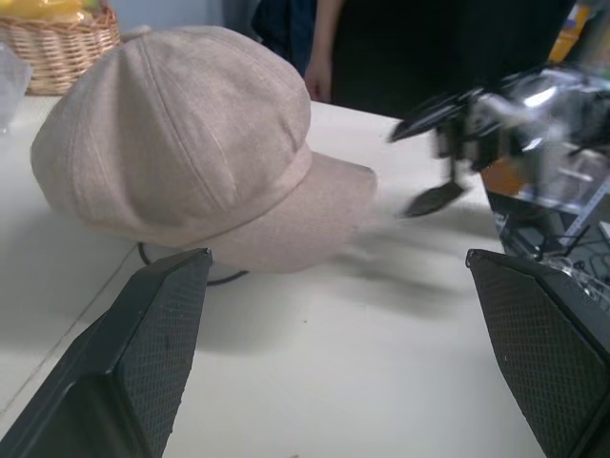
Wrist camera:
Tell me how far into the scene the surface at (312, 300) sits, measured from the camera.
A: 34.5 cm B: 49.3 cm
A
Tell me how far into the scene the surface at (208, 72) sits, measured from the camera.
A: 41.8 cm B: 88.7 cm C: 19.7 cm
C
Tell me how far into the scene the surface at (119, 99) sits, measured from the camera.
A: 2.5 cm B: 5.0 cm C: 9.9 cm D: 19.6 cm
D
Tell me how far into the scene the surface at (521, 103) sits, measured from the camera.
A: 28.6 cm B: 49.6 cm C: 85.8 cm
A
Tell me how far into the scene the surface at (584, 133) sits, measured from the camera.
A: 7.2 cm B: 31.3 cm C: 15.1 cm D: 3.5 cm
B
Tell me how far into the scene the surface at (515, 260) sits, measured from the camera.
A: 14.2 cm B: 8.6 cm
B
